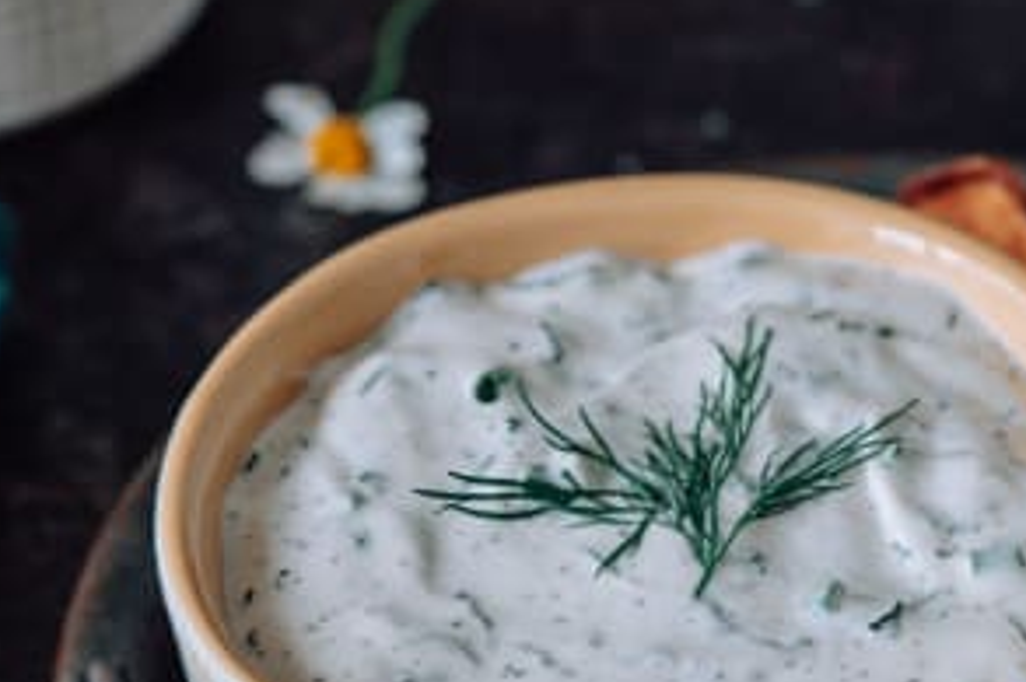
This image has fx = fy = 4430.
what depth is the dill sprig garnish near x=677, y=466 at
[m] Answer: Approx. 0.554m.
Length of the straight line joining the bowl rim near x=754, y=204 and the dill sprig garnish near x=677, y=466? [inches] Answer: Approx. 2.6in.
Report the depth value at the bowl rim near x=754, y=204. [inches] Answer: Approx. 24.0in.
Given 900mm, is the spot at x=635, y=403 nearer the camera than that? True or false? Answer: True.
